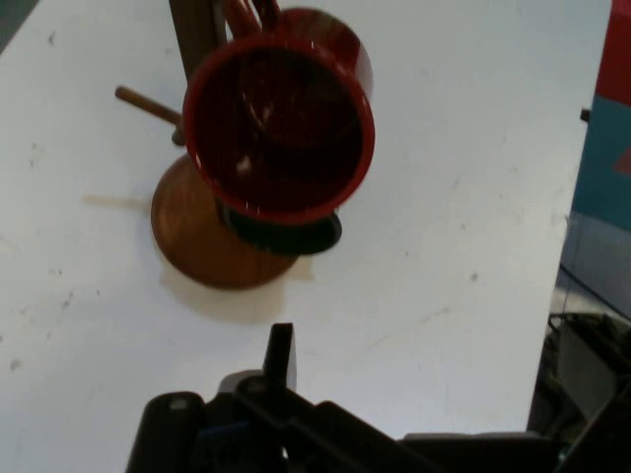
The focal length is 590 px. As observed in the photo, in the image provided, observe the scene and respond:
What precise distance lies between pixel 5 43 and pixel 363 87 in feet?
1.647

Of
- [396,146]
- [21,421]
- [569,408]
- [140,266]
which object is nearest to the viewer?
[21,421]

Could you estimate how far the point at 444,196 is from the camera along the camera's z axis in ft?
1.879

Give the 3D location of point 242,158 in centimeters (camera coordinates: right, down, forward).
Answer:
(-4.6, -4.8, 37.0)

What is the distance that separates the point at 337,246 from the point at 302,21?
26.7 cm

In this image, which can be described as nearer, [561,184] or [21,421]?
[21,421]

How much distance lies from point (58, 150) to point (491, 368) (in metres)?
0.449

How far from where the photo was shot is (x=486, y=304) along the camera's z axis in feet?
1.729

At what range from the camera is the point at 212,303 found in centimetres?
52.3

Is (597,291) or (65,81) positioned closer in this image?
(65,81)

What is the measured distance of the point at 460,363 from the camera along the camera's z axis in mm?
505

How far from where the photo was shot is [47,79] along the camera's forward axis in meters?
0.618

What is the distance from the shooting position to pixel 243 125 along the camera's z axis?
373 millimetres

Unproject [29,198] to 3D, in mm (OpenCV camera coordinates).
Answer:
(-267, -35, 561)

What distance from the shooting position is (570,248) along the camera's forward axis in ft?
3.767

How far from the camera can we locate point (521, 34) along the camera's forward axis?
659 millimetres

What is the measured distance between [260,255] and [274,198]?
0.166 meters
